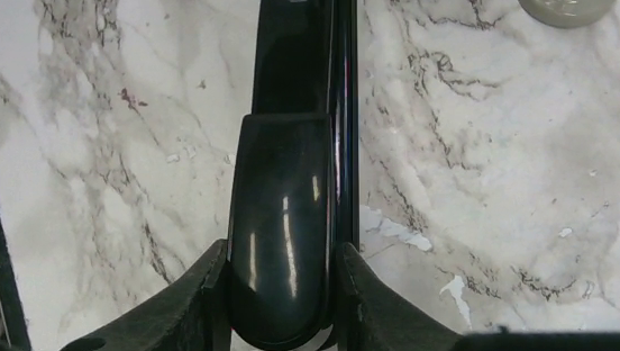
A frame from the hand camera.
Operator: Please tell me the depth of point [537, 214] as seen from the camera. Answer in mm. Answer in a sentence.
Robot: The z-distance from the camera to point [537, 214] is 178 millimetres.
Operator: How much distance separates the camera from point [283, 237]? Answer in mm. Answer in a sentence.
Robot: Relative to the camera, point [283, 237] sits at a depth of 127 millimetres.
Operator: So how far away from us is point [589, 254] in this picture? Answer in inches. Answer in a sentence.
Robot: The camera is separated from point [589, 254] by 6.8 inches.
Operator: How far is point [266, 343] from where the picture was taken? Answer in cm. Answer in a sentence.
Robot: Point [266, 343] has a depth from the camera of 12.1 centimetres.
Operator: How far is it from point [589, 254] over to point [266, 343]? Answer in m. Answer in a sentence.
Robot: Taking depth into account, point [589, 254] and point [266, 343] are 0.123 metres apart.
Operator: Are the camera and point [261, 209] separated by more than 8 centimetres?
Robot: Yep.
